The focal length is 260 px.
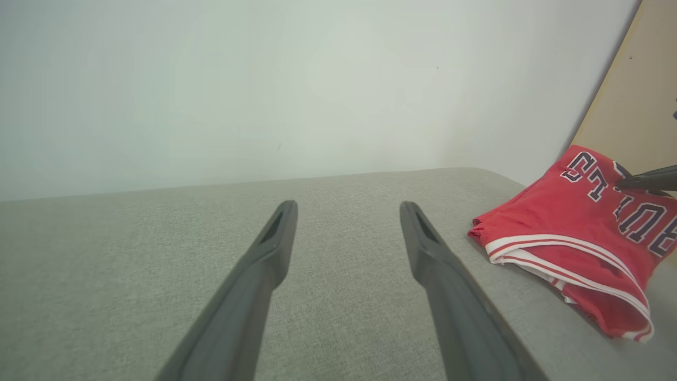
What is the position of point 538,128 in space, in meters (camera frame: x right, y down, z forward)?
(0.736, -0.269, 0.923)

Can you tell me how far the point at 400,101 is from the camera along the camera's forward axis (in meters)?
0.614

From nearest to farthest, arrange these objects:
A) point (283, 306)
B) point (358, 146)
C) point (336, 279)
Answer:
point (283, 306) < point (336, 279) < point (358, 146)

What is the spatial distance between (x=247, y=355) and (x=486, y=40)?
841mm

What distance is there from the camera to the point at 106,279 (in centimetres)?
17.6

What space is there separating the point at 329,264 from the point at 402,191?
8.26 inches

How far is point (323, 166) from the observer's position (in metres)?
0.602

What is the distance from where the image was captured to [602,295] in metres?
0.224

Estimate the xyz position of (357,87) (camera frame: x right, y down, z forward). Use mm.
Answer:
(38, -246, 549)

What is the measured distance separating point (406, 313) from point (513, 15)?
2.738 feet

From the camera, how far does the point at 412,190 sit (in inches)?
15.82

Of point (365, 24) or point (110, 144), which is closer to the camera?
point (110, 144)

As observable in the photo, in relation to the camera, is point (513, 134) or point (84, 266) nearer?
point (84, 266)

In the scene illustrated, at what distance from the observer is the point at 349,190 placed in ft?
1.217

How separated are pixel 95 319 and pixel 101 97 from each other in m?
0.380

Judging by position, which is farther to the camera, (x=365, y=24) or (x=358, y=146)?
(x=358, y=146)

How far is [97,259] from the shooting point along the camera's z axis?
0.191 meters

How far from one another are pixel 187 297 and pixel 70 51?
41.6 centimetres

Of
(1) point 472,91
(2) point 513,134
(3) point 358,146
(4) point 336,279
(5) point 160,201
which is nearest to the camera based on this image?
(4) point 336,279

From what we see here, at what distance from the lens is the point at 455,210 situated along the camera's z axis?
0.361 metres

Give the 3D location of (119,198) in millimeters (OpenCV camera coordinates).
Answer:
(-249, -3, 277)

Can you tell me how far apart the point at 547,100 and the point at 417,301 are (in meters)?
1.039

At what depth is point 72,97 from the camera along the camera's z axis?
13.81 inches
